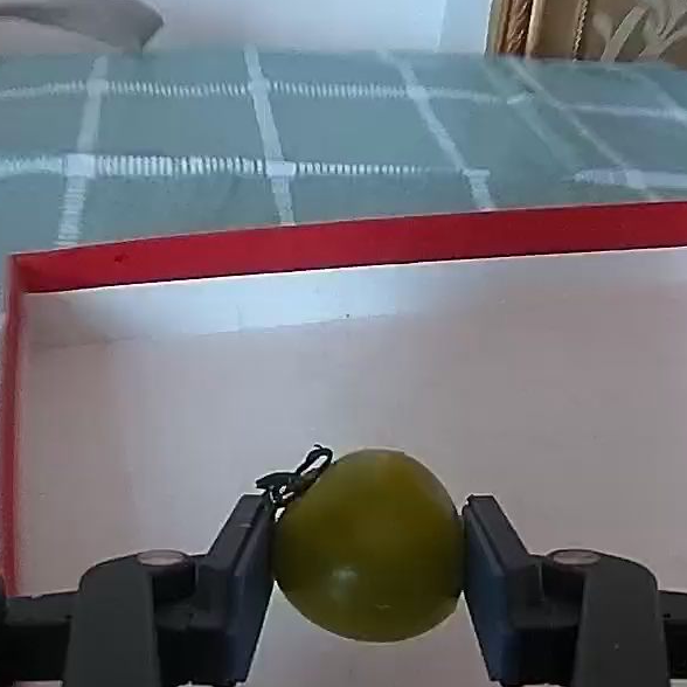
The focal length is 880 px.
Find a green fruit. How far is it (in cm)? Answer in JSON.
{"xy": [366, 549], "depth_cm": 13.1}
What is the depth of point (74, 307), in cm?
26.7
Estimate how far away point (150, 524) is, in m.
0.22
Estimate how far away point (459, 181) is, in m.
0.40
